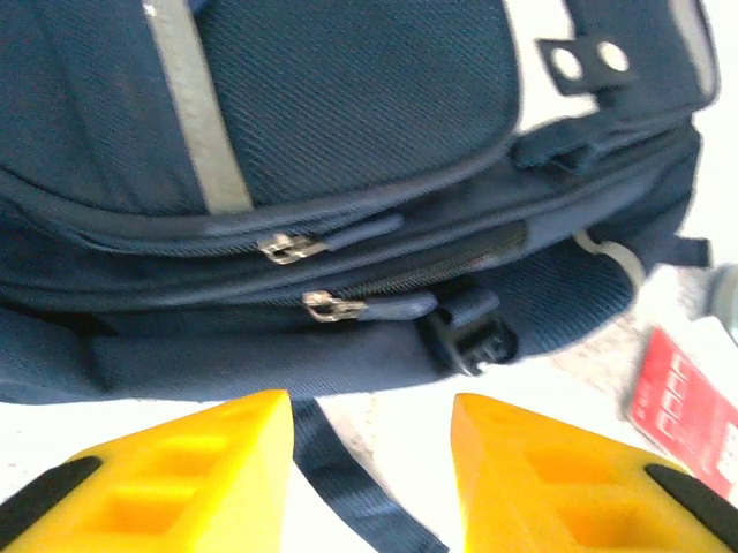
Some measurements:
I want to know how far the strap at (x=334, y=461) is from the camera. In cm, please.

21.7 cm

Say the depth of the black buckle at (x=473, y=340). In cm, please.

16.3 cm

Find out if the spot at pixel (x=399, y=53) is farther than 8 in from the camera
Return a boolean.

false

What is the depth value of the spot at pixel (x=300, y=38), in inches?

5.2 in

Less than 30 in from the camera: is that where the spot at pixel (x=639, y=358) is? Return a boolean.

true

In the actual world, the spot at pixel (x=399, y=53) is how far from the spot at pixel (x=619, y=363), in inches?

11.4 in

